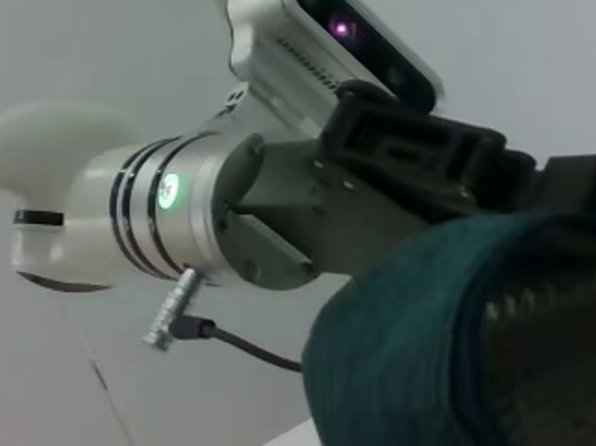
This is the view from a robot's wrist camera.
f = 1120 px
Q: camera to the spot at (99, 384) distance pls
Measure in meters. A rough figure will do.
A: 1.61 meters
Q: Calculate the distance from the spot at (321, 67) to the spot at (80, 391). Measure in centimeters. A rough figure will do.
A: 129 centimeters
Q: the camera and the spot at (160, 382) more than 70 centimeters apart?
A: Yes
